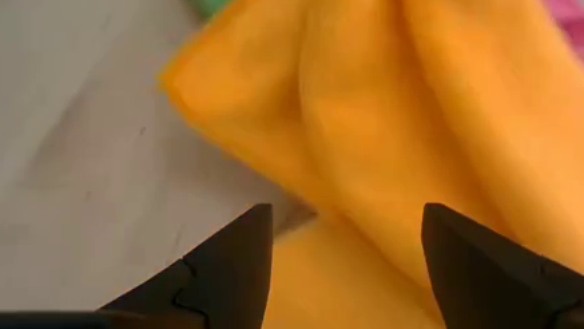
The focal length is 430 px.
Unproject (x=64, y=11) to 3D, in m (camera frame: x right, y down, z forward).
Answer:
(-0.104, -0.070, 0.200)

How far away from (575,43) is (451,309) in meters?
0.263

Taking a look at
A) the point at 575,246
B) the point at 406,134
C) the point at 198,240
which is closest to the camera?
the point at 575,246

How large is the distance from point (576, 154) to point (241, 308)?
120mm

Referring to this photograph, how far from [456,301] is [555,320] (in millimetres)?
30

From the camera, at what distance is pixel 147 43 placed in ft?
0.675

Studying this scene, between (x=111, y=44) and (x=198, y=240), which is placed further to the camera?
(x=111, y=44)

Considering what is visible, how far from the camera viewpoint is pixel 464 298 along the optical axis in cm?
8.3

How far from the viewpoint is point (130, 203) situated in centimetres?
17.4

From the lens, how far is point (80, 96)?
186 mm

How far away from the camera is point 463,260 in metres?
0.083

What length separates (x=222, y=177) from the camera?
190 millimetres

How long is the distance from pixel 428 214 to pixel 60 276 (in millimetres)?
129

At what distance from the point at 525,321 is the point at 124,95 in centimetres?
17.6

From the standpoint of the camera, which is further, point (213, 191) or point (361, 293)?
point (213, 191)

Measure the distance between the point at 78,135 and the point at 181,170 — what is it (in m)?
0.043

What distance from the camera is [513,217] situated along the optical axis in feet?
0.439

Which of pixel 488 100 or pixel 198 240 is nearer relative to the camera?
pixel 488 100

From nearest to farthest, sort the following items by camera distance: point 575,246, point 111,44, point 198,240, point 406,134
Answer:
point 575,246 < point 406,134 < point 198,240 < point 111,44

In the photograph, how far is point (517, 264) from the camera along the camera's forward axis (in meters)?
0.072

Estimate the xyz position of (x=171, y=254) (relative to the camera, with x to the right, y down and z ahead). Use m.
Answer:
(-0.046, 0.035, 0.171)

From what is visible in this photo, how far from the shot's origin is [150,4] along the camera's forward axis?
21.5 centimetres

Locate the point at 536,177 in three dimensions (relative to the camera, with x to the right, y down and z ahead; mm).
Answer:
(76, 4, 131)
